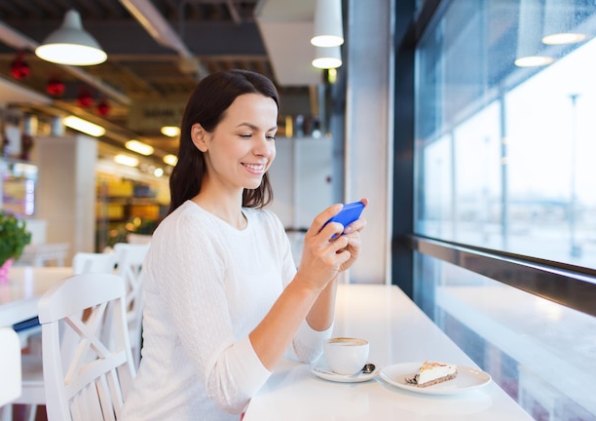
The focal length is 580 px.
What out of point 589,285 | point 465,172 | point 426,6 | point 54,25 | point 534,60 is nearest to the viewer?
point 589,285

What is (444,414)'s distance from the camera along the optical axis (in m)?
1.05

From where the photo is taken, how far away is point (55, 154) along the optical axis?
31.2ft

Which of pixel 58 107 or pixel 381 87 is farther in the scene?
pixel 58 107

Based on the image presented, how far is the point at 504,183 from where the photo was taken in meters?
1.72

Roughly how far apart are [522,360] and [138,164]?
45.9ft

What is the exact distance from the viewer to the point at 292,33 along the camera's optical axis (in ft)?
13.5

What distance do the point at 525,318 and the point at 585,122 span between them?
0.58 m

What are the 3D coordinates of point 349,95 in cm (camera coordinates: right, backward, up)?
(28, -321, 63)

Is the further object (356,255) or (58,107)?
(58,107)

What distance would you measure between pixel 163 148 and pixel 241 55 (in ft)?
25.5

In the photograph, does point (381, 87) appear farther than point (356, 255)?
Yes

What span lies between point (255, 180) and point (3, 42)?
680cm

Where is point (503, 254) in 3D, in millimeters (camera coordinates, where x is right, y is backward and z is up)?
(553, -1559, -119)

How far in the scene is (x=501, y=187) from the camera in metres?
1.75

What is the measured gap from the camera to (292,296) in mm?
1108

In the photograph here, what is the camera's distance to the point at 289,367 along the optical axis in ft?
4.48

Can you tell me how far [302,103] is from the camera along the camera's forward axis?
32.9 feet

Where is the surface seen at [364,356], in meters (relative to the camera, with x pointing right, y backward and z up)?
(0.14, -1.24, -0.31)

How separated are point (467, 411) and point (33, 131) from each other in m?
11.1

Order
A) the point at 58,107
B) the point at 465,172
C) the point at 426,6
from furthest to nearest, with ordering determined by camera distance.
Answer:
the point at 58,107, the point at 426,6, the point at 465,172

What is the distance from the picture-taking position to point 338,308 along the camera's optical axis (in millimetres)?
2247

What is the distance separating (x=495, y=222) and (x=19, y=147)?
964cm
